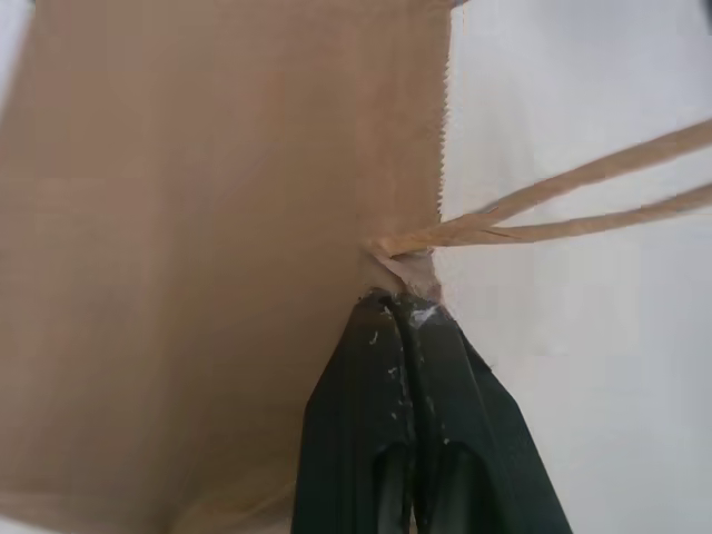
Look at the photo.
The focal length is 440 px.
What's the range from the camera to pixel <125, 263> (inches)? No need to be exact. Don't use digits.
Four inches
Tell me the distance between the camera and pixel <155, 297>. (in inches) No need to be exact. Don't use digits.
Four inches
Okay, pixel <417, 452> versus pixel <96, 239>: which one's closer to the camera?
Pixel <417, 452>
which one is more distant pixel <461, 391> or pixel <336, 65>
Pixel <336, 65>
